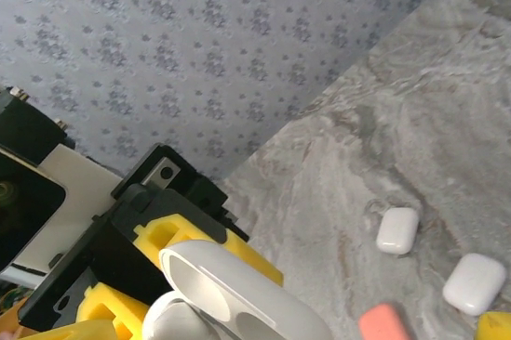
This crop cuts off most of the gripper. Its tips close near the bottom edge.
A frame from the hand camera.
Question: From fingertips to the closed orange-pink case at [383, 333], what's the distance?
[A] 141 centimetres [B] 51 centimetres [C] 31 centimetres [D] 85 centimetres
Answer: [C]

